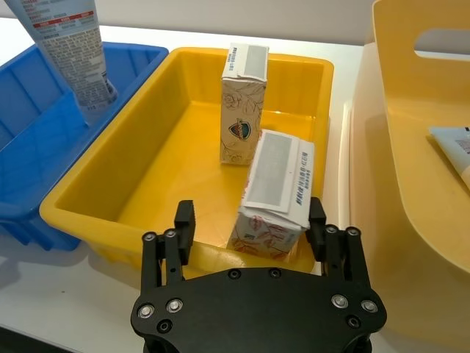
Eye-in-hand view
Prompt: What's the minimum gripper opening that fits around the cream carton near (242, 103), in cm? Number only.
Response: 3.1

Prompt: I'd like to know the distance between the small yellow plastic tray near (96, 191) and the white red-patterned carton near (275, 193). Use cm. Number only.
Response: 14.8

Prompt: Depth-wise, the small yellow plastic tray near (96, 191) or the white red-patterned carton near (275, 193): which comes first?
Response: white red-patterned carton

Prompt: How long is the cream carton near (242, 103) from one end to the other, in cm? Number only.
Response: 10.4

